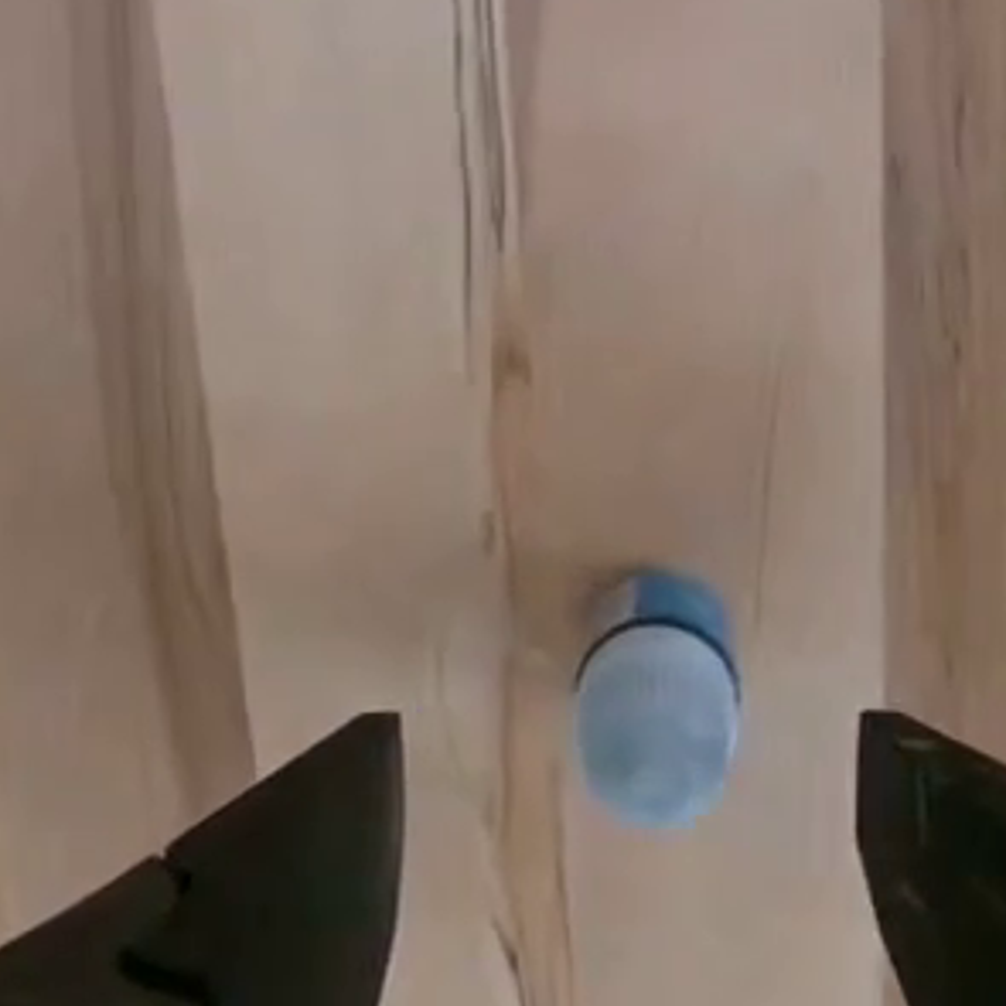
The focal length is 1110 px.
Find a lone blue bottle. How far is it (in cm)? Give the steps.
Location: (653, 690)
Edges: (574, 697), (741, 697)
Apparent span = 741 - 574 = 167 px
Real span: about 1.8 cm
Distance from the camera = focal length * real span / apparent span = 1110 * 1.8 / 167 = 12.0 cm
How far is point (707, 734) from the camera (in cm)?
11.4
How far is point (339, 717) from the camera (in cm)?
15.1
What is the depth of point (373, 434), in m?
0.14
